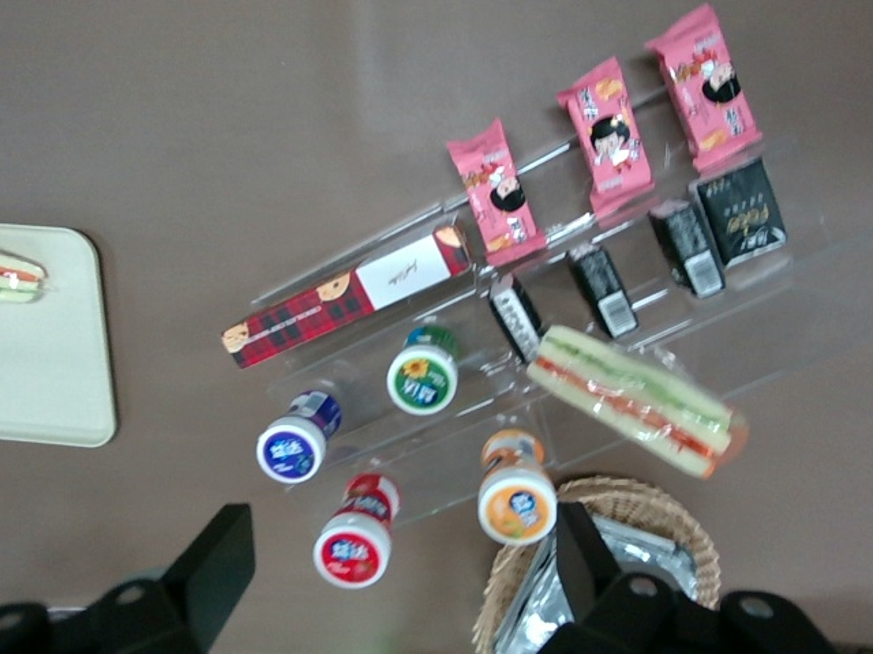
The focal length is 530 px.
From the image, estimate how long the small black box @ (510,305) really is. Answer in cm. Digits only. 6.4
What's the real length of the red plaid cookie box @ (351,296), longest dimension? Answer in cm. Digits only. 23.6
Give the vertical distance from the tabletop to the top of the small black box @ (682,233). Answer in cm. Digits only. 14.6
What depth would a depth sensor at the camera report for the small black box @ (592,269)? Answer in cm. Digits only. 40.7
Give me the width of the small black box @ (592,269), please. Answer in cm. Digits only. 3.0
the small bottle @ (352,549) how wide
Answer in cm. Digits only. 4.8
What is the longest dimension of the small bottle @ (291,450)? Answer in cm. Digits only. 9.5
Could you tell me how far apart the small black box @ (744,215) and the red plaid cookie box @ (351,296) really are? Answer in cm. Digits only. 32.6
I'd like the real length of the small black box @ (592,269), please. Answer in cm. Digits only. 7.8
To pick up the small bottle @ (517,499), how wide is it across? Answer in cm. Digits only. 5.0
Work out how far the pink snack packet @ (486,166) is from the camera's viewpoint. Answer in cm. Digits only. 46.8
